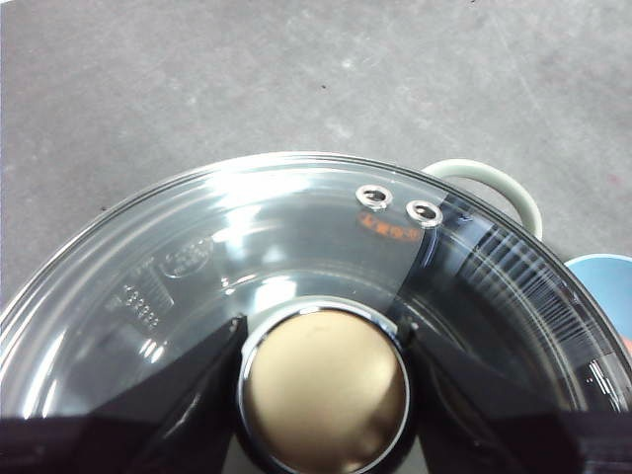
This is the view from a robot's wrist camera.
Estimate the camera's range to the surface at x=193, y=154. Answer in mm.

388 millimetres.

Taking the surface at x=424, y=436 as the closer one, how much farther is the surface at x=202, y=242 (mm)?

95 millimetres.

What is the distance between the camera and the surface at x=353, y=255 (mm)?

208 millimetres.

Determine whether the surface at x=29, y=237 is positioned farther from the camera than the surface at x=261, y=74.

No.

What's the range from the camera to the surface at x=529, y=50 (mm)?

475 millimetres.

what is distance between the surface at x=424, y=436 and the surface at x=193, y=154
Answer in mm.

334 millimetres.

